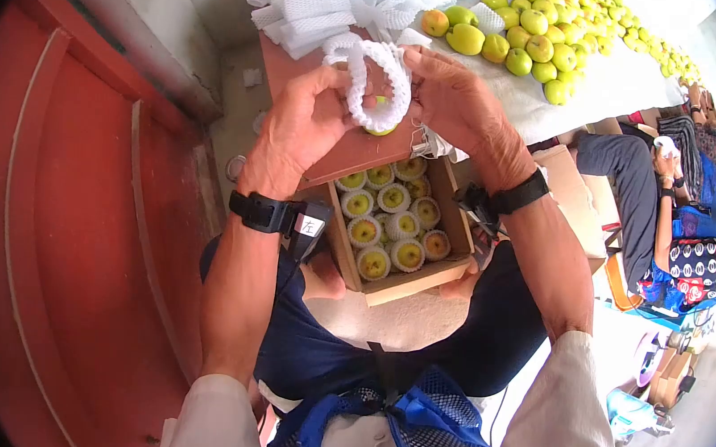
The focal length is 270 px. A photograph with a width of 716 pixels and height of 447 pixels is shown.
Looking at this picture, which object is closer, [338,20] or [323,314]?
[338,20]

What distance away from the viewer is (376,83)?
25.4 cm

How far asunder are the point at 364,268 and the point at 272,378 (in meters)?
0.341

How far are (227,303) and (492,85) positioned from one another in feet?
1.887

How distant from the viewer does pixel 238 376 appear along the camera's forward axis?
0.877 feet

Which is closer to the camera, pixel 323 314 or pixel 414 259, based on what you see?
pixel 414 259

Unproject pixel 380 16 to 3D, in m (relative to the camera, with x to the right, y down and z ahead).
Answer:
(0.041, -0.395, 0.411)

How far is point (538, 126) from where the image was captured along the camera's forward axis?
0.442 metres

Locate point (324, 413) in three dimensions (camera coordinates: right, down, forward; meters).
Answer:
(-0.037, 0.204, 0.241)

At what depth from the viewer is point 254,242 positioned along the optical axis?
26.5 cm

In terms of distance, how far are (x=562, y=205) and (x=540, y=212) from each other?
679 millimetres

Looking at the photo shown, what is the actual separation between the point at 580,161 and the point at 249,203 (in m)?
0.895

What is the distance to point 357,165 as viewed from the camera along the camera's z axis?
0.433 metres

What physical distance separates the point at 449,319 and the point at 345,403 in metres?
0.604

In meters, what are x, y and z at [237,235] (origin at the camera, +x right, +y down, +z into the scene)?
(-0.124, 0.013, 0.261)

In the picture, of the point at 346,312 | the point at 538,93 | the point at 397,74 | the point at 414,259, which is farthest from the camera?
the point at 346,312

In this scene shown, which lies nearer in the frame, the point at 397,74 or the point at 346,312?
the point at 397,74

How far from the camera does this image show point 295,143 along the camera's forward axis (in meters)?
0.252

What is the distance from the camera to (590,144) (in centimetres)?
57.2

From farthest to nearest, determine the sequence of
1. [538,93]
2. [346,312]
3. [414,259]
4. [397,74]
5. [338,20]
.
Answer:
[346,312] > [414,259] > [538,93] > [338,20] > [397,74]

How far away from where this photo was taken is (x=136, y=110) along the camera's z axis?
427mm

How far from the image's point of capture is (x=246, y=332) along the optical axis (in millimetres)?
282

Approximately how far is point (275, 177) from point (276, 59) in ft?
1.129
